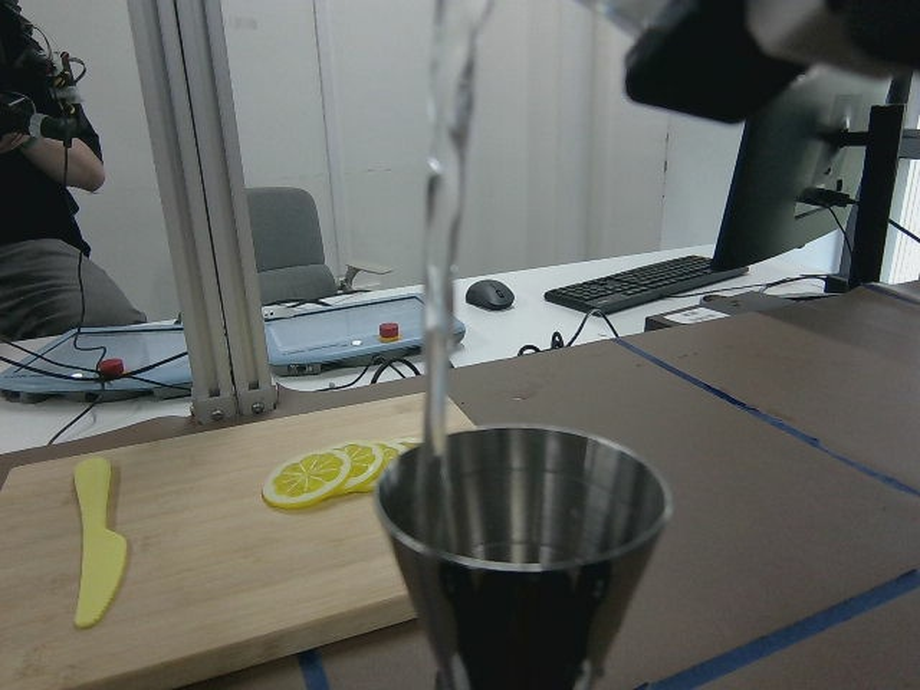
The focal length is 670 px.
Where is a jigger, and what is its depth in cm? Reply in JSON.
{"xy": [525, 532], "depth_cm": 17.3}
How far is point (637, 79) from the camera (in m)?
0.106
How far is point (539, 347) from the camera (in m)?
1.015
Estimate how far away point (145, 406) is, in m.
0.858
